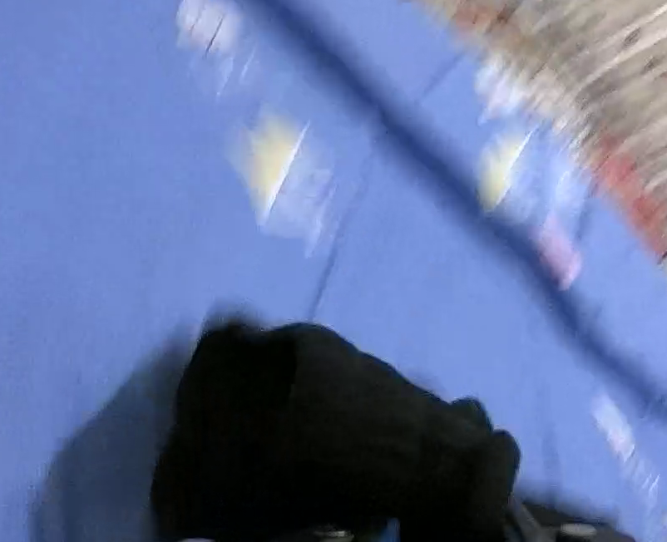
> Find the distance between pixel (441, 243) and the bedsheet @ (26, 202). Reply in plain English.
That's roughly 39.1 cm.
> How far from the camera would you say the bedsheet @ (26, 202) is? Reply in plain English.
Roughly 24.1 cm.
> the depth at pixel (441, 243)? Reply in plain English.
Pixel (441, 243) sits about 55.9 cm away.
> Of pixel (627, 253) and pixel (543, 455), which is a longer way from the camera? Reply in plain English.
Pixel (627, 253) lies farther out.
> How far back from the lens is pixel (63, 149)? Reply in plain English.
It's roughly 27.5 cm from the lens.
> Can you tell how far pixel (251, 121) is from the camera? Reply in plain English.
It's 42.6 cm away.
